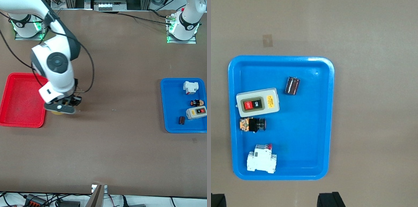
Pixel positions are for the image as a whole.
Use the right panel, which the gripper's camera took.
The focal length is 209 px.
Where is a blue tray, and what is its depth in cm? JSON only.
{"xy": [324, 128], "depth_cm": 56.3}
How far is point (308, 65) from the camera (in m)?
0.53
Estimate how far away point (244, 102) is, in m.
0.50
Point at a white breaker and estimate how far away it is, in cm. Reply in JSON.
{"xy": [261, 159], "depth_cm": 55.6}
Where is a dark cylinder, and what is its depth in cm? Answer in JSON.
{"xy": [293, 86], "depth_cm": 52.4}
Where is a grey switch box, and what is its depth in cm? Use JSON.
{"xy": [258, 101], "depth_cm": 49.9}
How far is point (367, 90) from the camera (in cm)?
55.5
